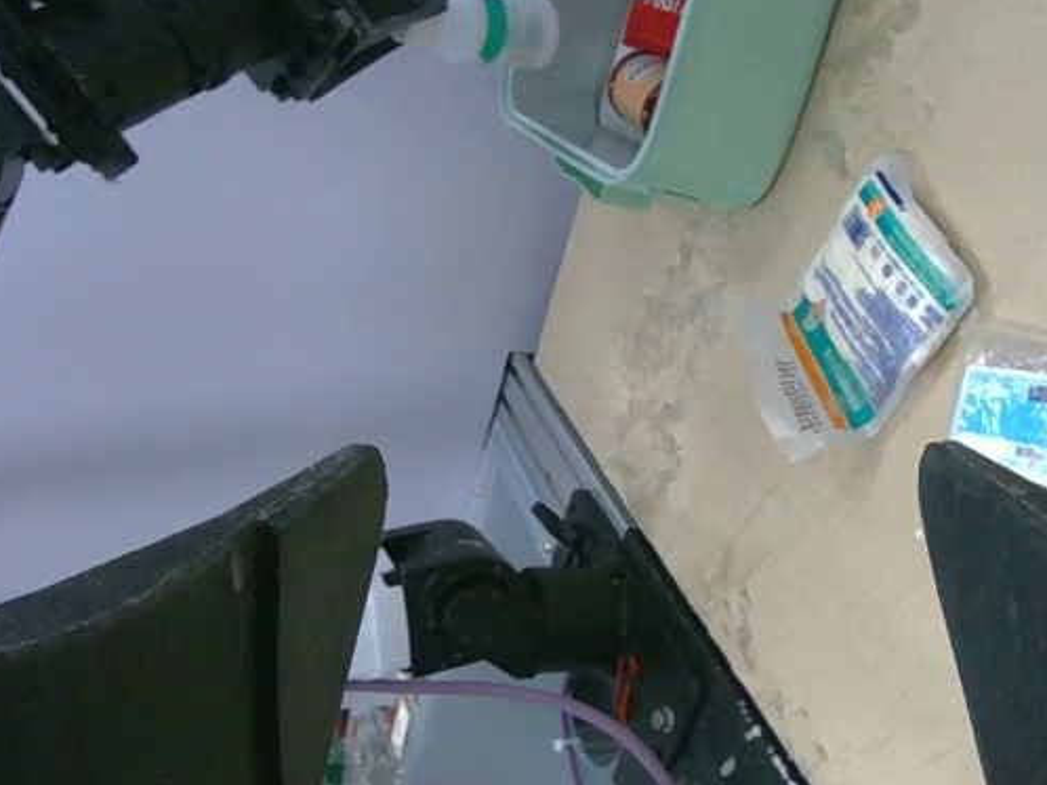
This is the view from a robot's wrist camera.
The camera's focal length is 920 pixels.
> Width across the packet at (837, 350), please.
0.11 m
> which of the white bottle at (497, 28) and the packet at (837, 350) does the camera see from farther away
the white bottle
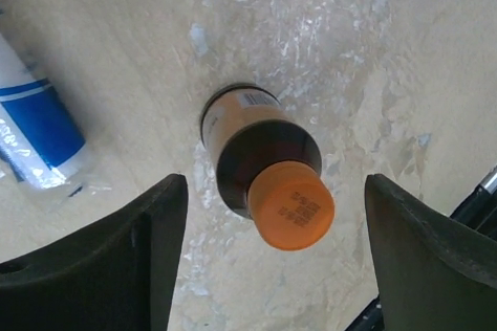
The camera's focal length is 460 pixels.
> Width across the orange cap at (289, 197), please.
0.03 m
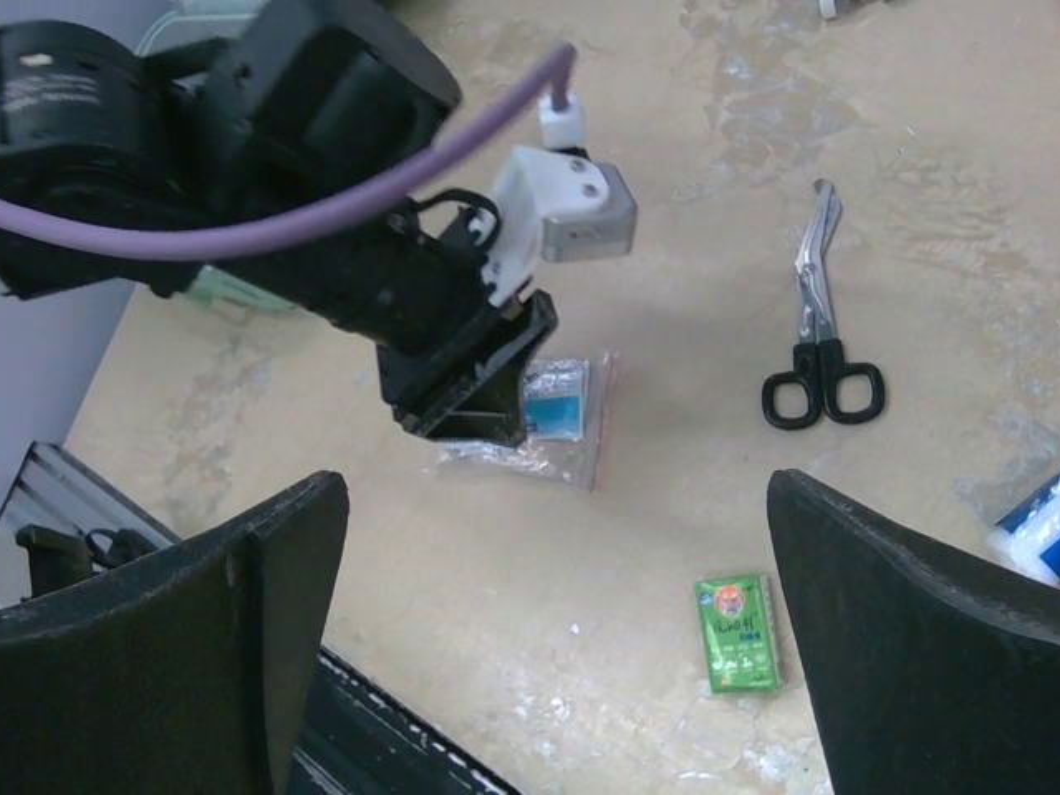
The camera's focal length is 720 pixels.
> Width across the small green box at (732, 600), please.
0.03 m
